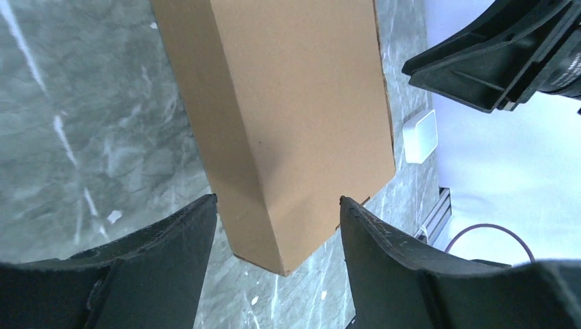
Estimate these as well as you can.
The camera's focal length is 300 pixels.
> Fingers closer to the small white block at pixel [420, 131] or the plain brown corrugated cardboard box at pixel [275, 59]? Return JSON.
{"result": "plain brown corrugated cardboard box"}
